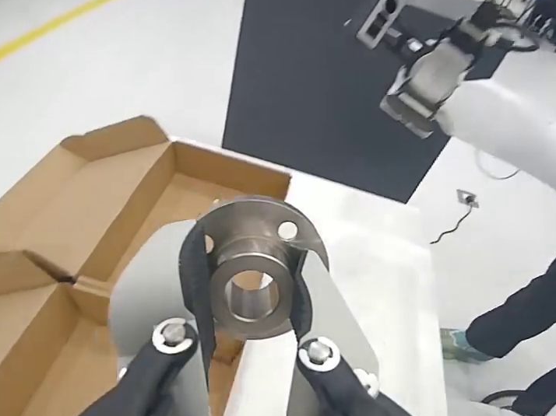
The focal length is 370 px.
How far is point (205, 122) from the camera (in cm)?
208.5
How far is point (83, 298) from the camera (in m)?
0.442
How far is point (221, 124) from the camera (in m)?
2.098
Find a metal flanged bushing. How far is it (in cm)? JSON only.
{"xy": [257, 240], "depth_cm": 12.9}
